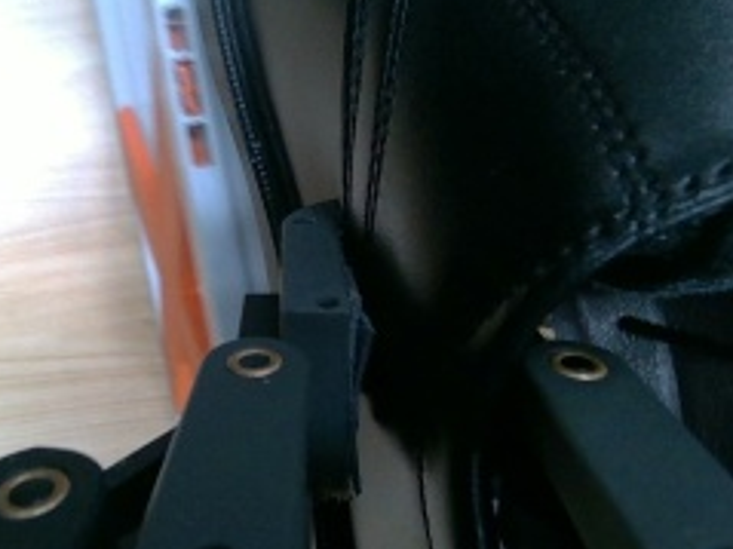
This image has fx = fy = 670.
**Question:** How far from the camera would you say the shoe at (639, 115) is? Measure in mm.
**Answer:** approx. 70 mm

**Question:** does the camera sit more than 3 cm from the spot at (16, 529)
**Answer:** yes

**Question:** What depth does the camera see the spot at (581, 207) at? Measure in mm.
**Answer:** approx. 71 mm

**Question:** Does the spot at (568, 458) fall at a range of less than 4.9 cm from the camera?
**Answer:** no

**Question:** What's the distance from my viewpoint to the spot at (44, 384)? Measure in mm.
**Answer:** approx. 297 mm

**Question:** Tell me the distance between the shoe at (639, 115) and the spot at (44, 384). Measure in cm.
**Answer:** approx. 30 cm

